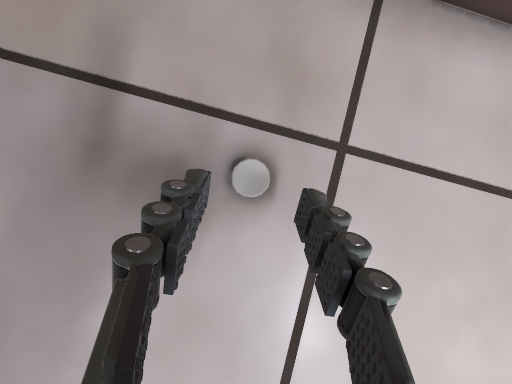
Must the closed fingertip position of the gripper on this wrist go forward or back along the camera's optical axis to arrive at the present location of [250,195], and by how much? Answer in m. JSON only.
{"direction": "forward", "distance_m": 0.053}

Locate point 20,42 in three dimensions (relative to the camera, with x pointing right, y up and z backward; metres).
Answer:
(-0.163, 0.104, -0.200)

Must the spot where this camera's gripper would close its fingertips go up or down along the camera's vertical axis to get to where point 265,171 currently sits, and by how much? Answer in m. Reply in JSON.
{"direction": "up", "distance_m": 0.025}

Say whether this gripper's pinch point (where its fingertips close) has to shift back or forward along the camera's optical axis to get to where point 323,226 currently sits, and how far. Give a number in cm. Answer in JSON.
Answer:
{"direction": "back", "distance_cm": 2.3}

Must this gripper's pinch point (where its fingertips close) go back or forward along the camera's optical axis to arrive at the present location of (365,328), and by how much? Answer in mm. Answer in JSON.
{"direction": "back", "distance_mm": 65}

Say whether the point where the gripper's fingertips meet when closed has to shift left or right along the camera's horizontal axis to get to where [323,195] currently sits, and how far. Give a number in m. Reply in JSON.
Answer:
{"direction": "right", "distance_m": 0.037}

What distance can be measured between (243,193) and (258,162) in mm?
24

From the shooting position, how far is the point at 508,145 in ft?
0.770

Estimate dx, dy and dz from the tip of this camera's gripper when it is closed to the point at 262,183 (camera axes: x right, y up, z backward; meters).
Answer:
(0.005, 0.016, -0.054)

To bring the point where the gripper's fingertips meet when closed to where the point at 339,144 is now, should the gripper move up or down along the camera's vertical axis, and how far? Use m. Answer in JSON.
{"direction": "up", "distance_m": 0.047}

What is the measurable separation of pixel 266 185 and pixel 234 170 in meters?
0.025

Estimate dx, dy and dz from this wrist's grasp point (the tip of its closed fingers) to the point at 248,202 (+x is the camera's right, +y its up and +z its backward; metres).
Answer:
(-0.005, 0.003, -0.065)

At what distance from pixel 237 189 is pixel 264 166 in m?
0.025

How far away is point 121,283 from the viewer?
0.270ft

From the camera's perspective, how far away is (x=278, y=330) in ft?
0.710

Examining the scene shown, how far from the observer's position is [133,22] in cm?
20.7

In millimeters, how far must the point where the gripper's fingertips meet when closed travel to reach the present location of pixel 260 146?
80

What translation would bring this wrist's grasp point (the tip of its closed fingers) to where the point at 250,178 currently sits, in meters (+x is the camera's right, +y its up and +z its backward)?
(-0.003, 0.020, -0.053)

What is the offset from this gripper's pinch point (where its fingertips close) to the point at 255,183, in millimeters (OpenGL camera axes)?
(0, 16, -54)

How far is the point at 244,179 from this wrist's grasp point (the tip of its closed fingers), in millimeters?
57
